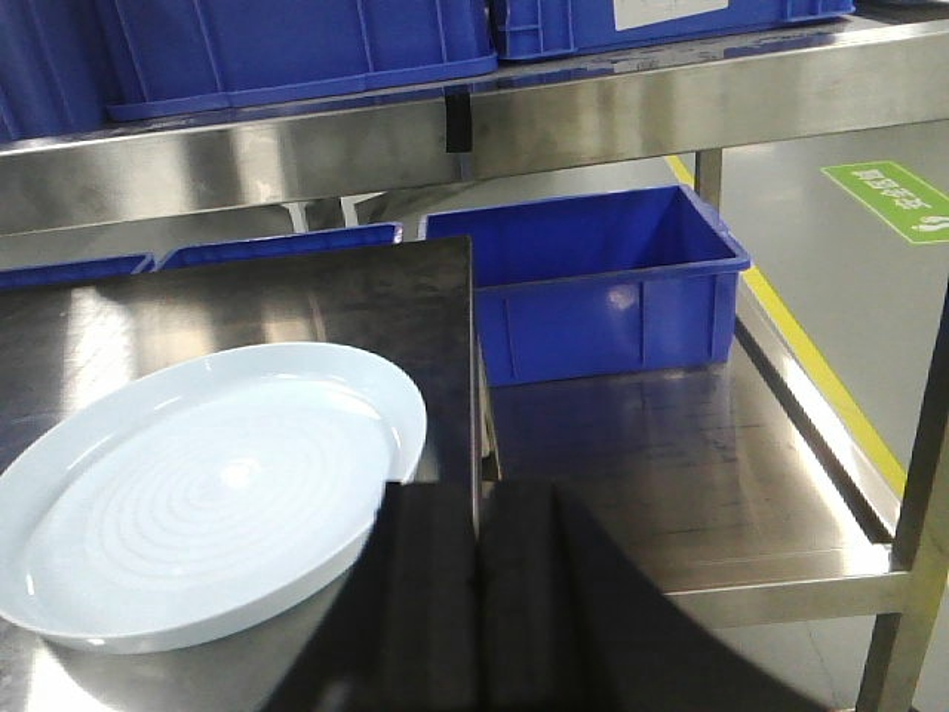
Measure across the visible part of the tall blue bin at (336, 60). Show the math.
Real span ≈ 34.1 cm
Opposite edges: (114, 60), (496, 60)
Span in the image = 496 − 114 = 382 px
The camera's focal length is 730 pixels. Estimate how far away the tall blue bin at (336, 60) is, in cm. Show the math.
Distance = focal length × real span / span in the image = 730 × 34.1 / 382 = 65.2 cm
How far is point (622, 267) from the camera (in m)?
1.32
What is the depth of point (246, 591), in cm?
27.2
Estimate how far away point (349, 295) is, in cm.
49.3
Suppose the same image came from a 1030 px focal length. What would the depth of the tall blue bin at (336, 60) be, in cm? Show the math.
Distance = focal length × real span / span in the image = 1030 × 34.1 / 382 = 91.9 cm
